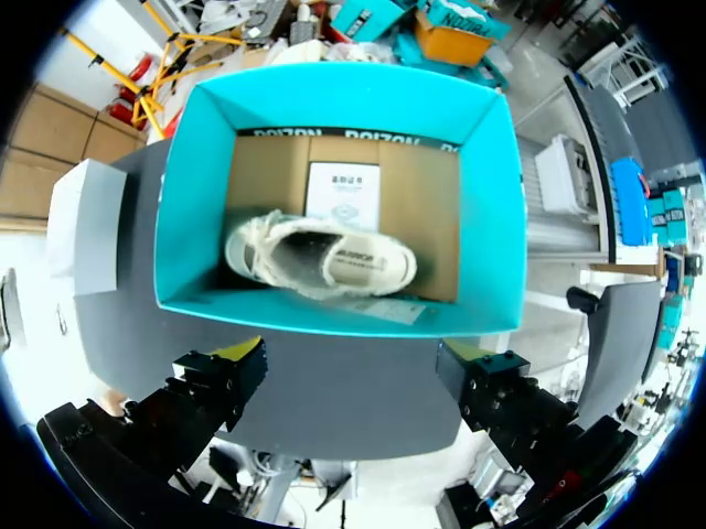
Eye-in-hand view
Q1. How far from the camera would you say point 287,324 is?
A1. 19.5 cm

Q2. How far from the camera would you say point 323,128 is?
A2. 31.6 cm

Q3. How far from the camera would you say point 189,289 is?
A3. 25.5 cm

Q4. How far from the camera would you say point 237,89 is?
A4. 21.8 cm

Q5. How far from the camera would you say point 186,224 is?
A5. 24.3 cm

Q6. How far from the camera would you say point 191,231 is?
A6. 25.4 cm

